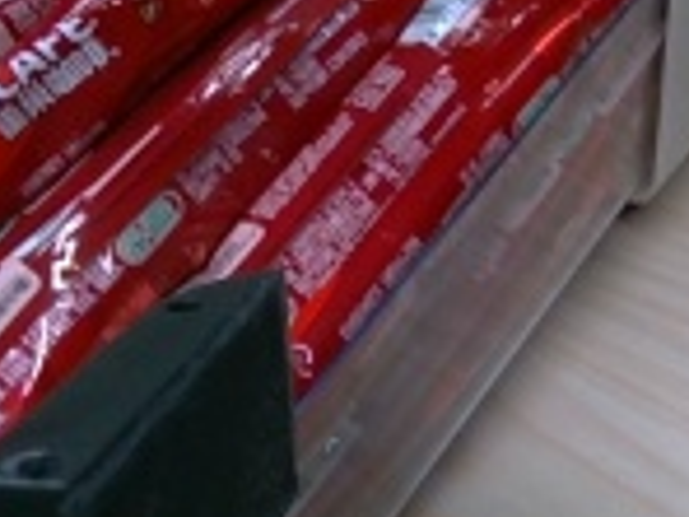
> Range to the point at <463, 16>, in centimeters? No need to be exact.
The estimated depth of the point at <463, 16> from the camera is 18cm.
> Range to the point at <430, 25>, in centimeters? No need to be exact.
The estimated depth of the point at <430, 25> from the camera is 18cm.
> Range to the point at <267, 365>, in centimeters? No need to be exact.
The estimated depth of the point at <267, 365> from the camera is 9cm.
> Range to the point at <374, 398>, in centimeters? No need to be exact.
The estimated depth of the point at <374, 398> from the camera is 17cm.
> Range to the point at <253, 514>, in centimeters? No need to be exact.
The estimated depth of the point at <253, 514> from the camera is 9cm.
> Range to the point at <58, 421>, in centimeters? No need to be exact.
The estimated depth of the point at <58, 421> from the camera is 8cm.
